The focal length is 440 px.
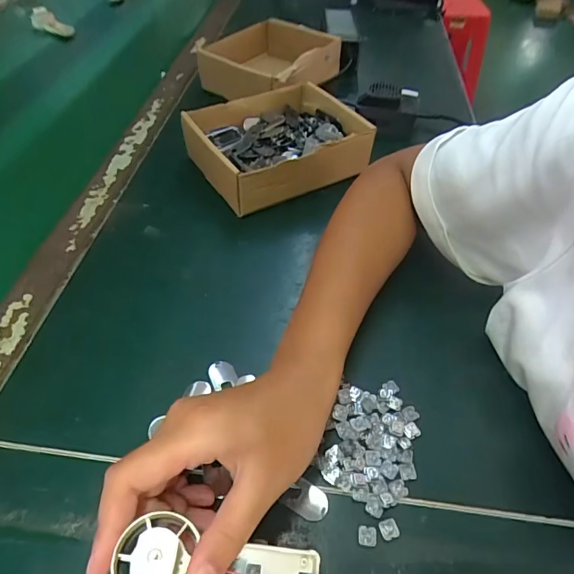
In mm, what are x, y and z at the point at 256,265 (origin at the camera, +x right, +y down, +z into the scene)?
(-28, -20, 400)

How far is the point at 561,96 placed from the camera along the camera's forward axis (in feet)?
0.812

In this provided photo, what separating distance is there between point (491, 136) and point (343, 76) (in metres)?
0.437

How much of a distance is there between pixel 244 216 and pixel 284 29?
375 millimetres

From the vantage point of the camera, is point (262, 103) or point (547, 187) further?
point (262, 103)

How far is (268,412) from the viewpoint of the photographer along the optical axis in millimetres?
230

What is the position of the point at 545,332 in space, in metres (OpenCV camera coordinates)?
(0.165, 0.029, 0.278)

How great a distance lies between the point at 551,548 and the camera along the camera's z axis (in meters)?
0.251

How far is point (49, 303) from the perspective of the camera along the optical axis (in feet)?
1.190

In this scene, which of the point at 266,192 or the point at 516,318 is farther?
the point at 266,192

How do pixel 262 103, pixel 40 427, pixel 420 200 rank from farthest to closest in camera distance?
1. pixel 262 103
2. pixel 420 200
3. pixel 40 427

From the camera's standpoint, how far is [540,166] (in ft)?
0.835

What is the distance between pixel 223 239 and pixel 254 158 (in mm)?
110

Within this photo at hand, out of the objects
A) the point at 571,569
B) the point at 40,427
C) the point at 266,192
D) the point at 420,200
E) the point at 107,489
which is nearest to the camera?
the point at 107,489

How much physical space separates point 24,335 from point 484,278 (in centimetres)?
37.3

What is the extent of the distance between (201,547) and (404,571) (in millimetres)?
123

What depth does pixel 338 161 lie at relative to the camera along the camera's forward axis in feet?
1.477

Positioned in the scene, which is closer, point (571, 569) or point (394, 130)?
point (571, 569)

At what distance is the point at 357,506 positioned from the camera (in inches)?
10.29

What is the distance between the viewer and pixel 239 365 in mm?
323

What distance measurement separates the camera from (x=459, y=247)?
349 millimetres

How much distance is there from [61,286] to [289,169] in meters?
0.231

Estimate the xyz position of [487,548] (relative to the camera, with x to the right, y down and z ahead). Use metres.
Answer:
(0.115, 0.150, 0.250)
